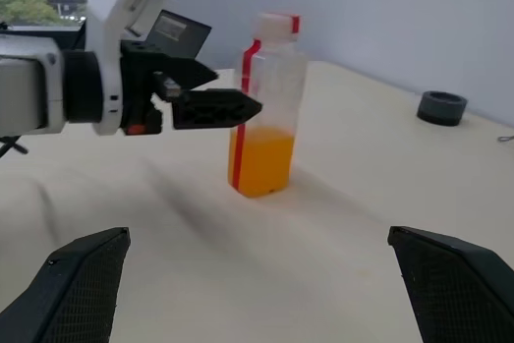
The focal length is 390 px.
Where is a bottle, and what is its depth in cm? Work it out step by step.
Position in the image: (268, 105)
Edges: (254, 196), (282, 15)
Span in the image = sqrt((282 - 254)^2 + (196 - 15)^2) = 183 px
Real span ≈ 15.7 cm
Distance = focal length * real span / span in the image = 390 * 15.7 / 183 = 33.5 cm
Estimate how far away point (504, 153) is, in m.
0.50
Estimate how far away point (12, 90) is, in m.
0.23
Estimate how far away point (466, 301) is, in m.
0.07
